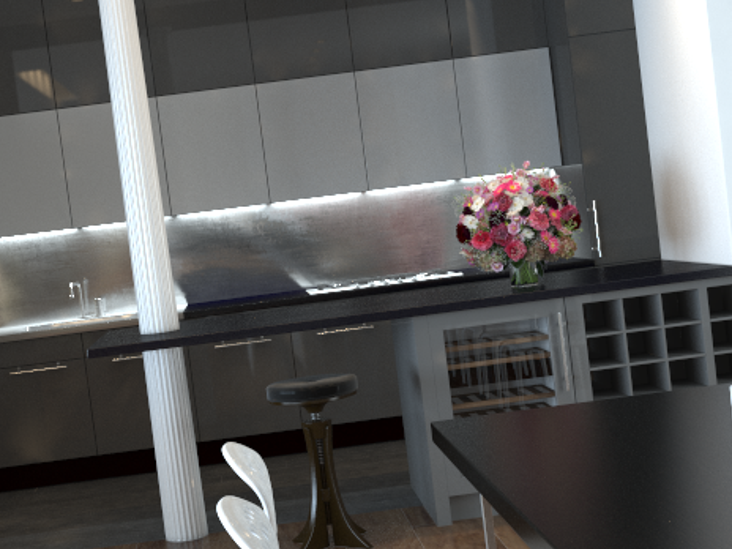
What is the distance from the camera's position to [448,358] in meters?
5.89

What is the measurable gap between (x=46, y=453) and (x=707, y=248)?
390cm

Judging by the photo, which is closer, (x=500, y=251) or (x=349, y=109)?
(x=500, y=251)

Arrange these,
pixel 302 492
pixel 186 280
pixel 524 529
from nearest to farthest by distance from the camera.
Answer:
pixel 524 529
pixel 302 492
pixel 186 280

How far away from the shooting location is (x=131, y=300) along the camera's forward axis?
8.73m

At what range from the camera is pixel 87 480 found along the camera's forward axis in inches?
314

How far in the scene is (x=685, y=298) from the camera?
20.2ft

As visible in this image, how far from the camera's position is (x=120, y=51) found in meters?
6.08

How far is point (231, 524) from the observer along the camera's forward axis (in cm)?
259

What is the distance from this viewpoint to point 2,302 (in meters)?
8.65

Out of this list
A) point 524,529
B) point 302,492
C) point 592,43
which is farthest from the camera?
point 592,43

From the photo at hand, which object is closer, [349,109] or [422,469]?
[422,469]

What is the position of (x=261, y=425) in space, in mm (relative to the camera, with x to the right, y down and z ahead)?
(-607, 871, 8047)

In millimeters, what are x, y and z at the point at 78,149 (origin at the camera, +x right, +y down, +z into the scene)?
(-1725, -752, 8297)

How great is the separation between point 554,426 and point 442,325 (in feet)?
7.04

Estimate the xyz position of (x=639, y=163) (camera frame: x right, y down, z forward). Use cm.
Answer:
(157, -64, 819)

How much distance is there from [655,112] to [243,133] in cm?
267

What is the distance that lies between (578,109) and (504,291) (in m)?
2.37

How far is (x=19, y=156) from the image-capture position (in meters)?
8.27

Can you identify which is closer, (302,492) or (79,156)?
(302,492)

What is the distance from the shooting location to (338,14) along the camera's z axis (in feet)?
27.6

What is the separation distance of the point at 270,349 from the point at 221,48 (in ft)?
6.05

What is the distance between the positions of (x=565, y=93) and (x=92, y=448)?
136 inches
